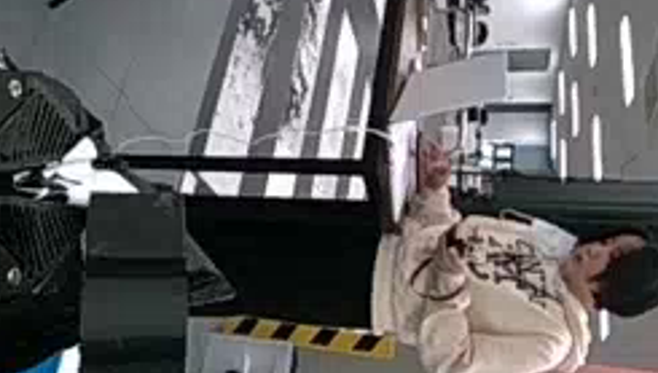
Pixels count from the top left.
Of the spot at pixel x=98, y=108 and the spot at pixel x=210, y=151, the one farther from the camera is the spot at pixel x=210, y=151.
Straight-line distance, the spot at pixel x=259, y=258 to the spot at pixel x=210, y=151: 3.0 ft.
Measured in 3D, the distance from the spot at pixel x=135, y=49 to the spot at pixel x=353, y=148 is 9.8 ft.
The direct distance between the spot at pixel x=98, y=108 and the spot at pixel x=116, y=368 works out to 5.9 ft.
